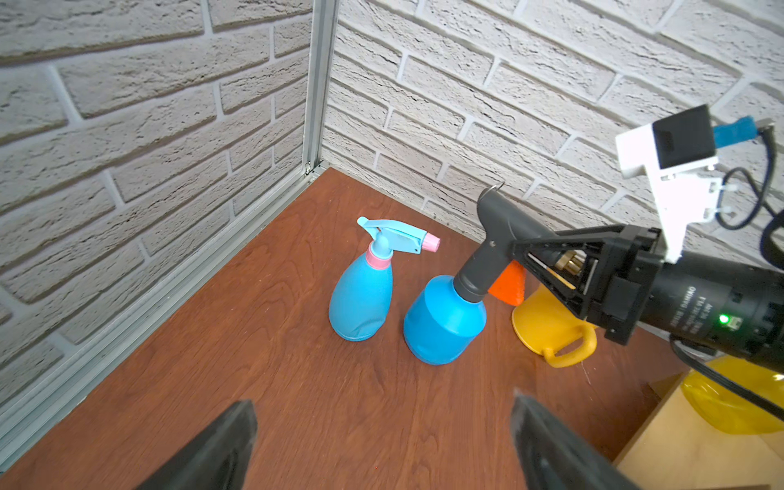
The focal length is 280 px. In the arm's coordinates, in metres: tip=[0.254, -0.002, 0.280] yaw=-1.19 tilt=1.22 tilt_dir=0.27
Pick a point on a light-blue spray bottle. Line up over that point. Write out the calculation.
Light-blue spray bottle: at (360, 301)
Where the gripper would land: (311, 482)
Error right in the picture ≈ 0.024 m
Error up in the picture ≈ 0.160 m
Picture right, in the arm's axes = (cos(yaw), sin(yaw)) = (cos(-1.19), sin(-1.19)) = (0.372, -0.928)
Picture up, in the arm's axes = (-sin(yaw), cos(yaw)) = (0.928, 0.372)
Move = error right * picture right + error up * picture up = 0.024 * (0.372, -0.928) + 0.160 * (0.928, 0.372) = (0.157, 0.037) m
New position = tip + move = (0.254, -0.002) + (0.157, 0.037) = (0.411, 0.035) m
Distance to move = sqrt(0.157^2 + 0.037^2) = 0.161 m
Lined up before the move (within 0.02 m)? 0.161 >= 0.02, so no
